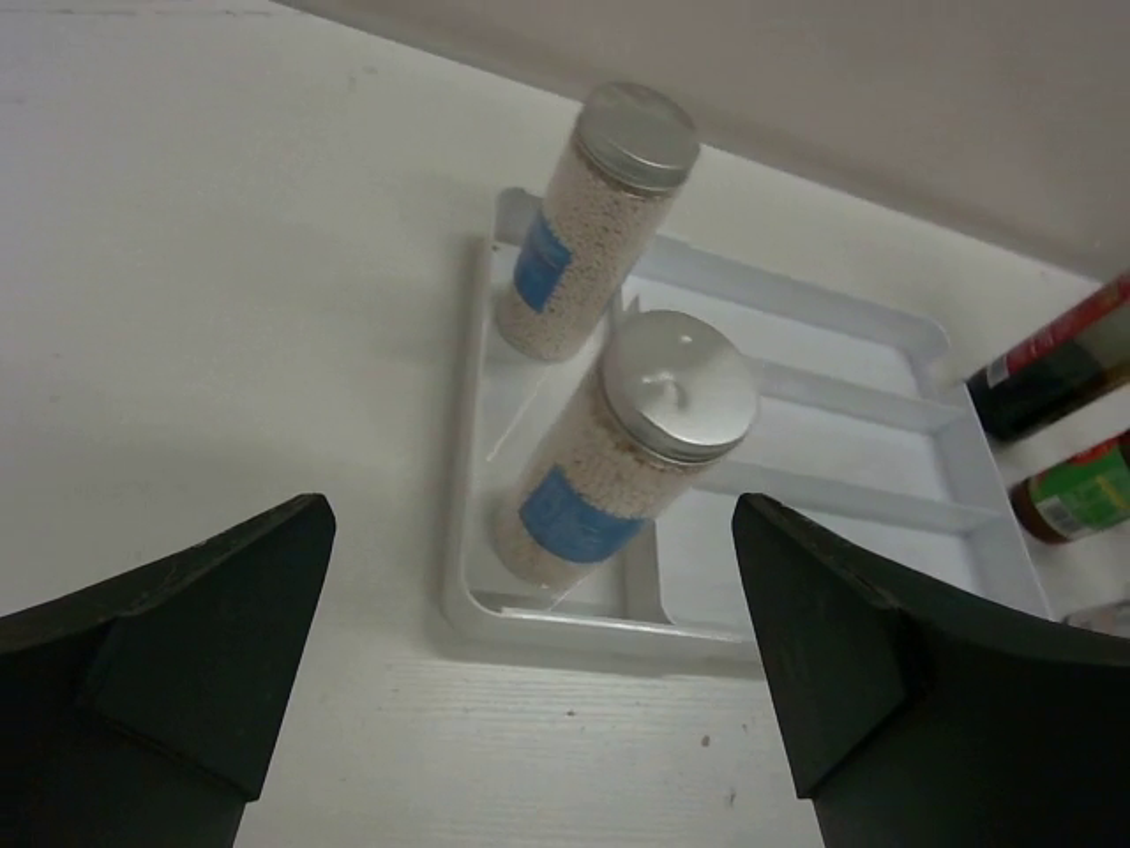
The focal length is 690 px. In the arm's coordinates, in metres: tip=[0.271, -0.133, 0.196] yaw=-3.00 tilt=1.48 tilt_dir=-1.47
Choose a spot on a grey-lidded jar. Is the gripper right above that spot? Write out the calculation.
Grey-lidded jar: pixel (629, 154)
Spot straight below the gripper: (385, 699)
Error right in the picture ≈ 0.053 m
Error up in the picture ≈ 0.195 m
Picture right, in the arm's axes = (cos(yaw), sin(yaw)) = (cos(-3.00), sin(-3.00)) = (-0.990, -0.141)
Picture up, in the arm's axes = (-sin(yaw), cos(yaw)) = (0.141, -0.990)
Move = error right · picture right + error up · picture up = 0.053 · (-0.990, -0.141) + 0.195 · (0.141, -0.990) = (-0.025, -0.201) m
New position = tip + move = (0.271, -0.133) + (-0.025, -0.201) = (0.246, -0.334) m
Distance to move = √((-0.025)² + (-0.201)²) = 0.203 m
Lined up (within 0.02 m)? 0.203 ≥ 0.02, so no
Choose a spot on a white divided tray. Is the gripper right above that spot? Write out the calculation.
White divided tray: pixel (880, 454)
Spot straight below the gripper: (385, 699)
Error right in the picture ≈ 0.316 m
Error up in the picture ≈ 0.184 m
Picture right, in the arm's axes = (cos(yaw), sin(yaw)) = (cos(-3.00), sin(-3.00)) = (-0.990, -0.141)
Picture up, in the arm's axes = (-sin(yaw), cos(yaw)) = (0.141, -0.990)
Move = error right · picture right + error up · picture up = 0.316 · (-0.990, -0.141) + 0.184 · (0.141, -0.990) = (-0.287, -0.227) m
New position = tip + move = (0.271, -0.133) + (-0.287, -0.227) = (-0.016, -0.360) m
Distance to move = √((-0.287)² + (-0.227)²) = 0.366 m
Lined up (within 0.02 m)? 0.366 ≥ 0.02, so no
